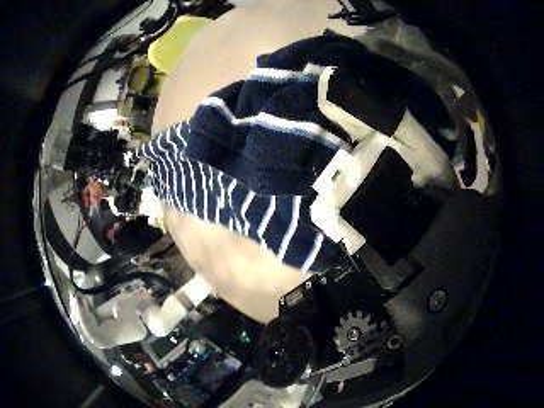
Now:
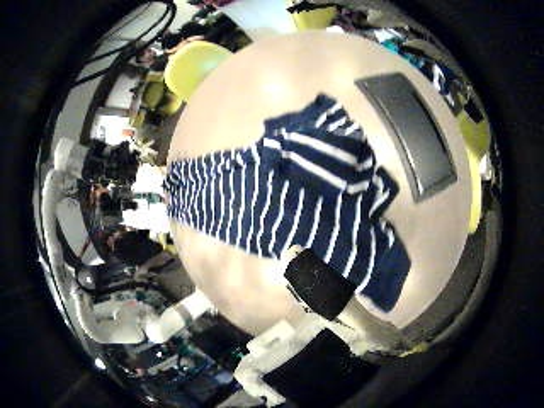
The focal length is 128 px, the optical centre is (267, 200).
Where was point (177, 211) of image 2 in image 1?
[164, 192]
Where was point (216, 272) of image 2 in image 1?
[211, 255]
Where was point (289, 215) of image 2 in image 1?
moved
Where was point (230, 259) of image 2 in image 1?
[223, 240]
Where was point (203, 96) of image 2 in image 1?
[186, 62]
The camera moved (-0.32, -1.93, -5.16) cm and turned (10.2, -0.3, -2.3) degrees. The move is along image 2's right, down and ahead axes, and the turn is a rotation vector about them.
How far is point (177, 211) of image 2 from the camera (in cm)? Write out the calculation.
Match in image 1: (164, 192)
Lens distortion: too large to triangulate
Depth ≈ 34.1 cm
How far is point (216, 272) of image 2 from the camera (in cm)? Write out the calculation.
Match in image 1: (211, 255)
Lens distortion: too large to triangulate
Depth ≈ 31.3 cm
